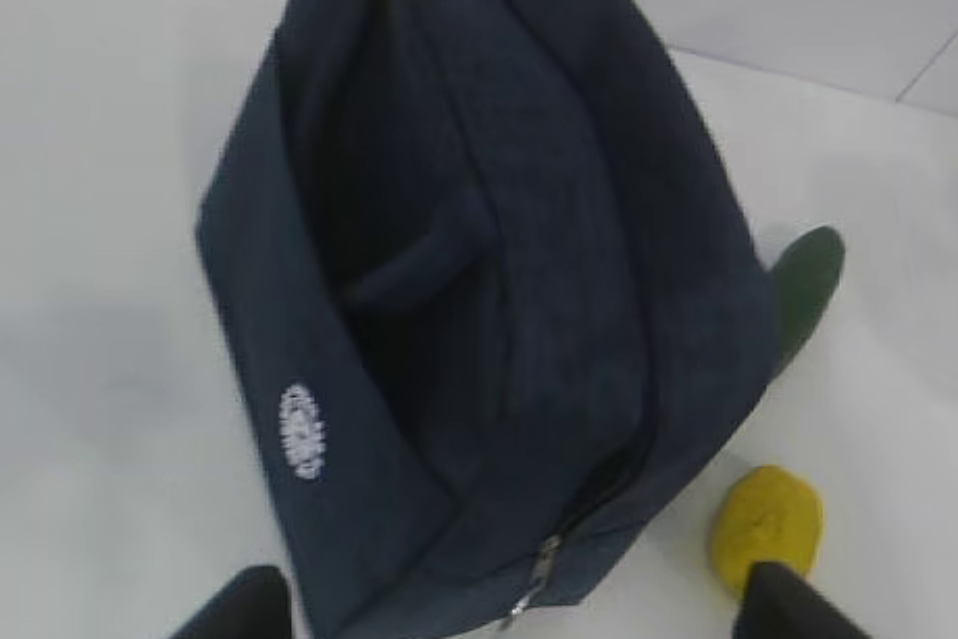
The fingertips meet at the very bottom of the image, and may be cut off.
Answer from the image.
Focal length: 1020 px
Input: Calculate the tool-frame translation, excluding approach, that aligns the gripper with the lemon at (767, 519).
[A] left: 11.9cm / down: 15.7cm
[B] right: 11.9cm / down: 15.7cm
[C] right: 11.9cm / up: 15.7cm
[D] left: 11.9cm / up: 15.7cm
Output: [B] right: 11.9cm / down: 15.7cm
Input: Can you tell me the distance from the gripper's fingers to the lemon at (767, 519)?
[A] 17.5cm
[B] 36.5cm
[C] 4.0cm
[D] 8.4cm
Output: [B] 36.5cm
